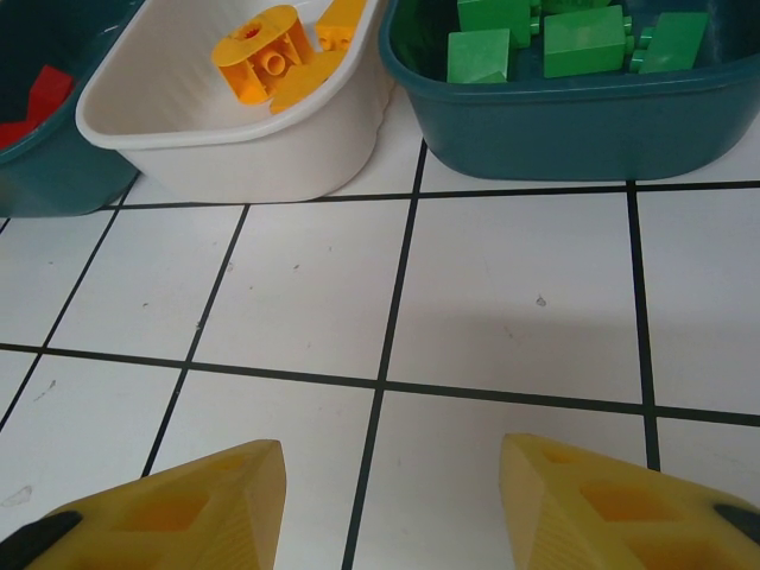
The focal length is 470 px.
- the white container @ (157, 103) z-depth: 29.1 centimeters
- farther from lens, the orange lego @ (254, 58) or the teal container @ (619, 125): The orange lego
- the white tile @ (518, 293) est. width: 9.5 centimeters
